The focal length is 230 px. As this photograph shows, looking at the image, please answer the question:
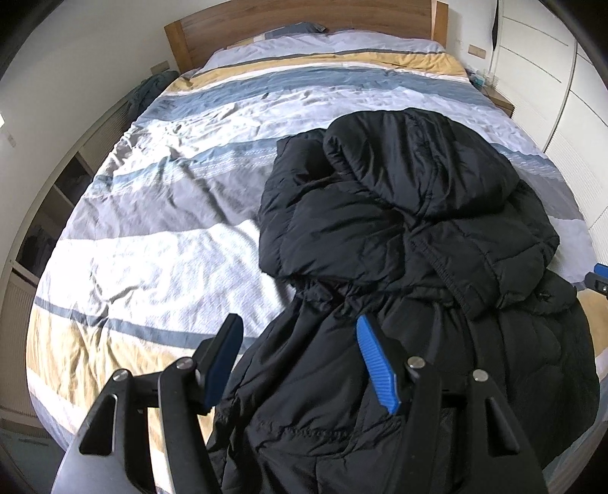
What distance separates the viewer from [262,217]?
0.977 feet

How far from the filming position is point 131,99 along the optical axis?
1.02 m

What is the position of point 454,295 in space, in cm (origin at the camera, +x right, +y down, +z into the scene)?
(15.2, 4.0, 19.7)

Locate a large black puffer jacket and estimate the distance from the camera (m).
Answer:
[411, 243], 0.224 m

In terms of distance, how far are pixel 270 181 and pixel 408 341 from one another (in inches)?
10.60

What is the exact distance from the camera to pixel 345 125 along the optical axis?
0.965ft

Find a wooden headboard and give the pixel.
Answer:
(296,22)

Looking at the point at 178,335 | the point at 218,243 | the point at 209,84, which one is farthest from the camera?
the point at 209,84

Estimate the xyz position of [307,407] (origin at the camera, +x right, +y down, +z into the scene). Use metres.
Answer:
(0.005, 0.144, 0.190)

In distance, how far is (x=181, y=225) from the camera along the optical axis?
15.40 inches

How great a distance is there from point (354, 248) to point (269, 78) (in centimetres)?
92.3

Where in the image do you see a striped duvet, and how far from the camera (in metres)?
(171, 213), 0.411 metres

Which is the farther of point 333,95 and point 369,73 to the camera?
point 369,73

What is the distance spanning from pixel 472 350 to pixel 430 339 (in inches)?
2.19

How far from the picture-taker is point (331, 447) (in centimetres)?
16.4

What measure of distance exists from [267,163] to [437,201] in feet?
1.13

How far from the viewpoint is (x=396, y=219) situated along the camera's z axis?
24.7 centimetres

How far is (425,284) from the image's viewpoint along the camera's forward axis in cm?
20.9

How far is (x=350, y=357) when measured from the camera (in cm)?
20.0

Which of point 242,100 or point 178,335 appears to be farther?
point 242,100
